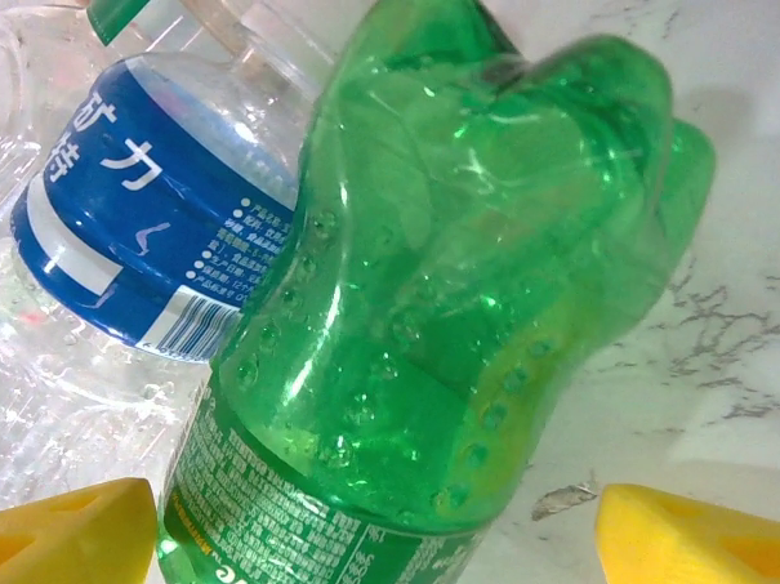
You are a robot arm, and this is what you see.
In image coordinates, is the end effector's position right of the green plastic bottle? No
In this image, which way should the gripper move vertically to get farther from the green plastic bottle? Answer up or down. Down
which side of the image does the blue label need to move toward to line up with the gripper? Right
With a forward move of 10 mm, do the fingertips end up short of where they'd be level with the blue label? Yes
